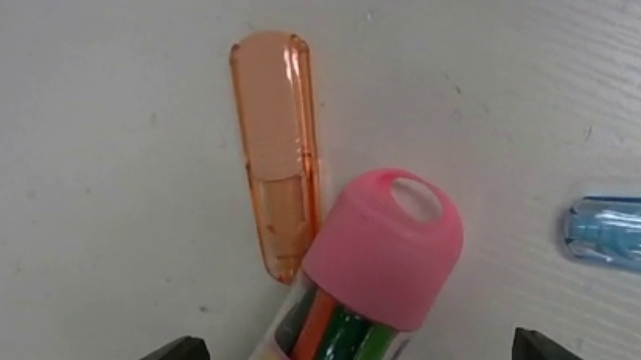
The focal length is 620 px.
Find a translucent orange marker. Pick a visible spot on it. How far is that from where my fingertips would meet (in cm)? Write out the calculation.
Where the fingertips would meet: at (359, 347), depth ≈ 14.9 cm
Translucent orange marker: at (269, 61), depth ≈ 20.3 cm
Forward = object depth - fingertip depth = 20.3 - 14.9 = 5.4 cm
Right of the fingertips ≈ -3.2 cm
Down from the fingertips ≈ -8.7 cm
Straight-line distance = sqrt(forward^2 + right^2 + down^2) = sqrt(5.4^2 + (-3.2)^2 + (-8.7)^2) = 10.7 cm
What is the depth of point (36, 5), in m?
0.23
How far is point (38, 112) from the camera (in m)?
0.24
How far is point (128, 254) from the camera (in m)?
0.24
